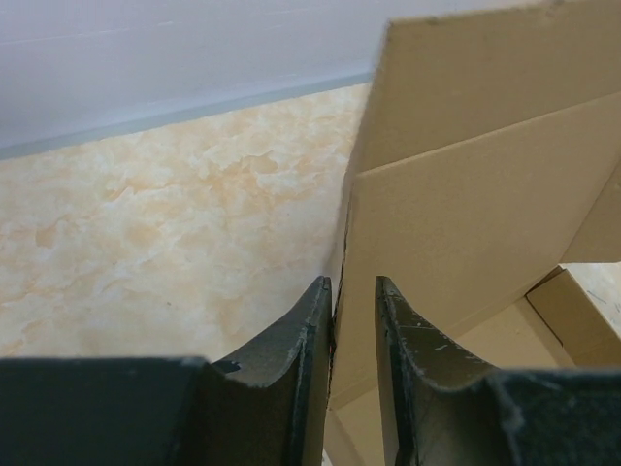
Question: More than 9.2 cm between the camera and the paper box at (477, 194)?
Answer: Yes

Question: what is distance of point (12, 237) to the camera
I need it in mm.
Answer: 364 mm

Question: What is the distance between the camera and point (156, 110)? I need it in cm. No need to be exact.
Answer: 46 cm

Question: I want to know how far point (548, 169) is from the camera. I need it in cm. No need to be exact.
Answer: 22 cm

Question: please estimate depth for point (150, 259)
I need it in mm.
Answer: 373 mm

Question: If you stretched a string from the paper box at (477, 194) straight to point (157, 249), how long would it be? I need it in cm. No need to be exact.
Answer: 28 cm

